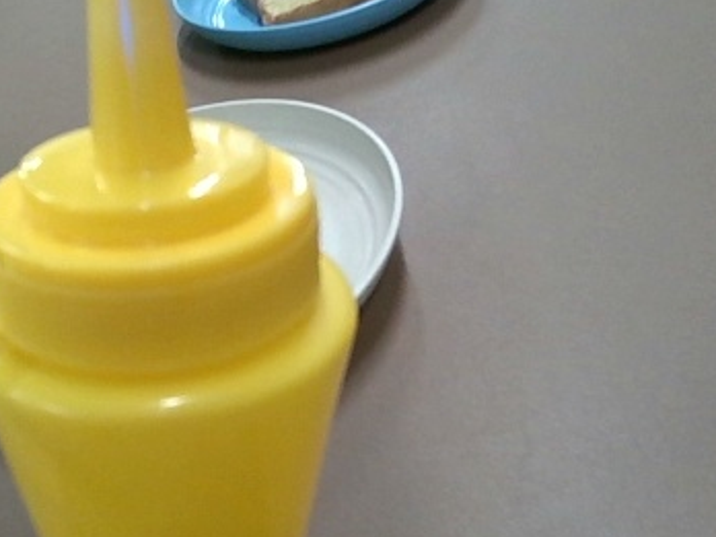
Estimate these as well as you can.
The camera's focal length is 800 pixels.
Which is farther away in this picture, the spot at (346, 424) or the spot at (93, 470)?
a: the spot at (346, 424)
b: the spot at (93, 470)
a
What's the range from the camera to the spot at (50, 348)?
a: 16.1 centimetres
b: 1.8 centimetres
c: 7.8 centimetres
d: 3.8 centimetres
c
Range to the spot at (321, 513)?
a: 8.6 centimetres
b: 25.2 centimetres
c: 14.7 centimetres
b
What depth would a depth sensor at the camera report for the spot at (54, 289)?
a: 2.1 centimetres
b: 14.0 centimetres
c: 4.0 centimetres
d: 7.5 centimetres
d
